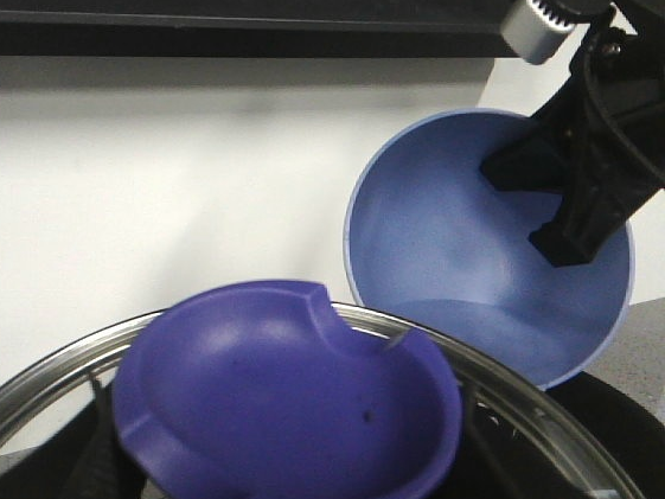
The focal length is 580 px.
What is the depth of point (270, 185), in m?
0.492
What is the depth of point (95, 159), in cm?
42.9
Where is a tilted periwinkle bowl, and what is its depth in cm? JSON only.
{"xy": [440, 257], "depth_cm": 34.0}
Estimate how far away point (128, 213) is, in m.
0.451
